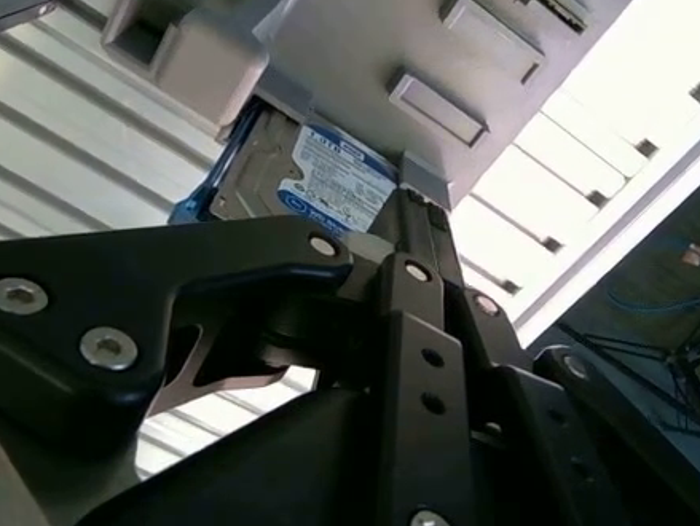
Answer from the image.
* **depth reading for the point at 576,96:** 13.7 inches
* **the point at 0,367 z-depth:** 2.8 inches
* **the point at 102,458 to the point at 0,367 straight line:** 0.6 inches
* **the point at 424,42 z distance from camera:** 13.0 inches
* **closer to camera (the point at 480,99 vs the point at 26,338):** The point at 26,338
